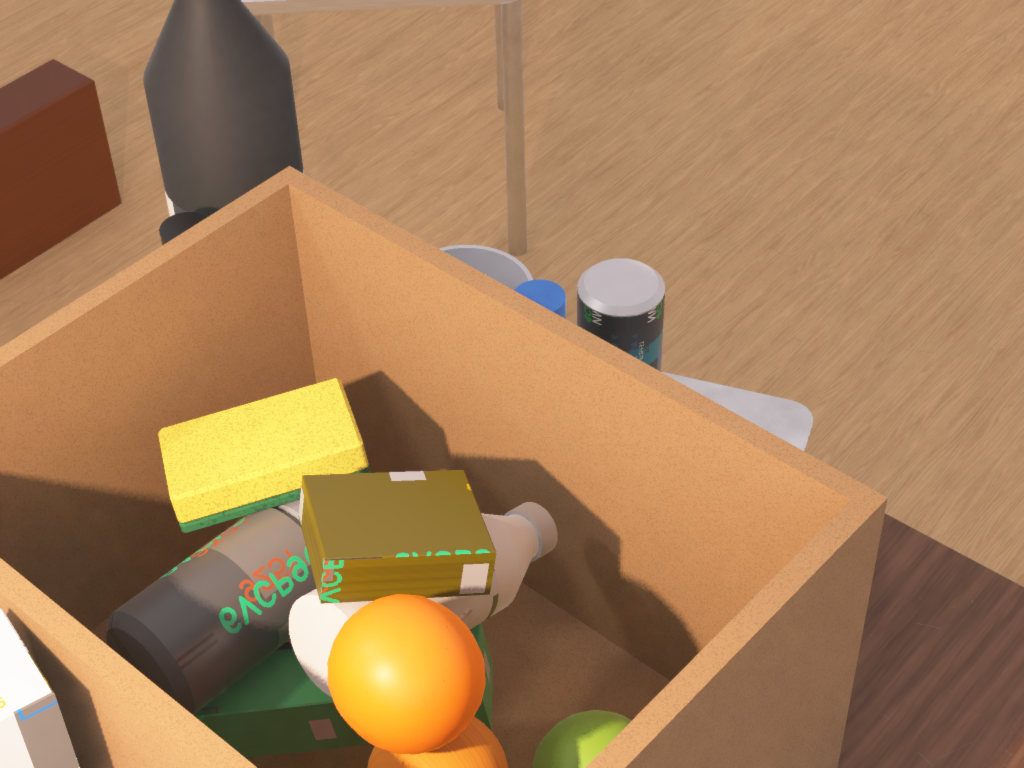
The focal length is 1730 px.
Let me know the depth of the box at [395, 535]. I need it in inches.
Answer:
32 in
The sponge at [259, 453] and the jar at [217, 608]: distance (inches)?
Answer:
4 in
Are the camera and the jar at [217, 608] separated by more than 70 in?
Answer:
no
Range to the sponge at [259, 453] (inches)?
Answer:
36 in
Find the depth of pixel [113, 444]. I need it in inches.
Answer:
38 in
Is the separation between pixel [295, 387] and the camera under 80 in?
Answer:
yes
How much distance separates the camera from pixel [619, 662] (inches)?
Answer:
39 in
